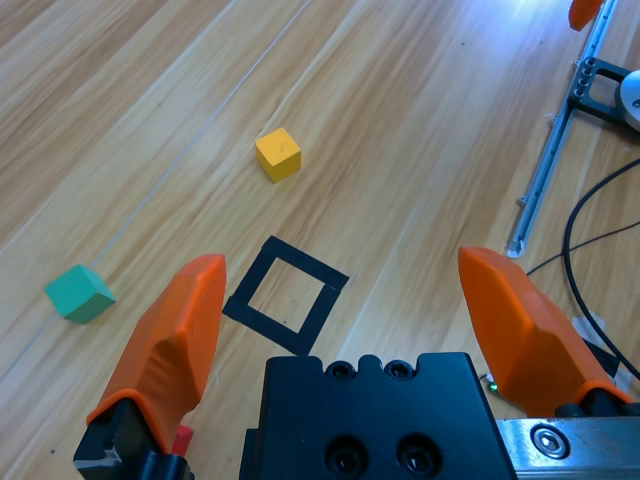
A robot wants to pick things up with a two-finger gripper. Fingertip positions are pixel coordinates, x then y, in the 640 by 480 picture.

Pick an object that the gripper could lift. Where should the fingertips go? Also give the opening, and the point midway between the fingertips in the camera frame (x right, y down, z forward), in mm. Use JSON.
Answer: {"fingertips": [[252, 145], [305, 178]], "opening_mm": 81, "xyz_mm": [-49, -99, 479]}

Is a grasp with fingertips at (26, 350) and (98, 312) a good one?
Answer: No

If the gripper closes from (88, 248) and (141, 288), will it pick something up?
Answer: No

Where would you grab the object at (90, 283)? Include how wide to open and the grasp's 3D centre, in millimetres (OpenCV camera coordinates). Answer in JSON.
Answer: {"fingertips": [[53, 317], [119, 276]], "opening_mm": 76, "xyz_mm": [-245, 57, 413]}

